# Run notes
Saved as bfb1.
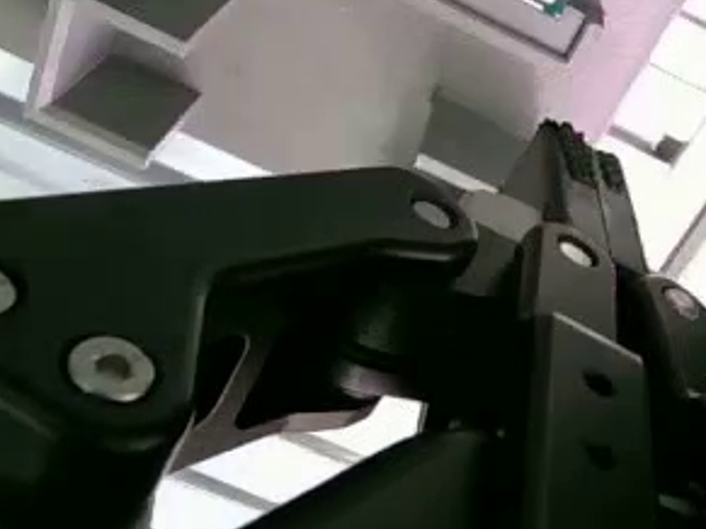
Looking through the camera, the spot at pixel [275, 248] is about 0.10 metres away.
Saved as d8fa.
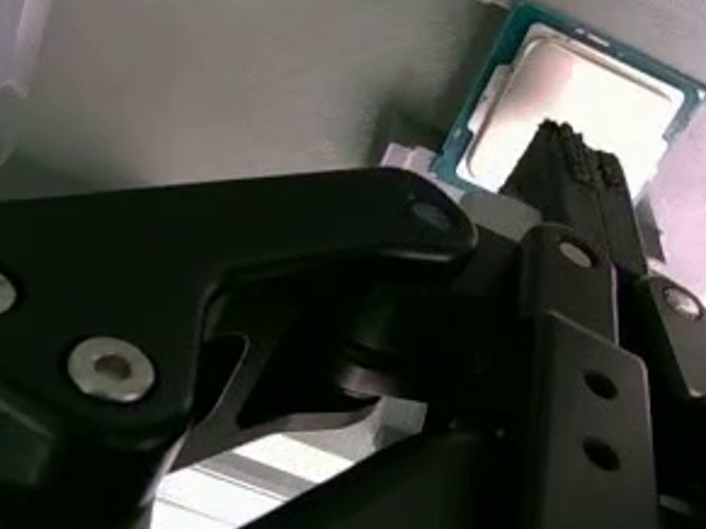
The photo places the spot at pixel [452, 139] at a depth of 0.17 metres.
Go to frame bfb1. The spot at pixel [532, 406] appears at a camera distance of 0.09 metres.
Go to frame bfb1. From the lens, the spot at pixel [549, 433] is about 0.08 metres away.
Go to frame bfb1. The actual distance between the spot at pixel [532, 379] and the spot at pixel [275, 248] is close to 0.03 metres.
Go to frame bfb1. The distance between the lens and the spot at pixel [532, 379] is 0.09 metres.
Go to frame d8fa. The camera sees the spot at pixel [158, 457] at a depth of 0.07 metres.
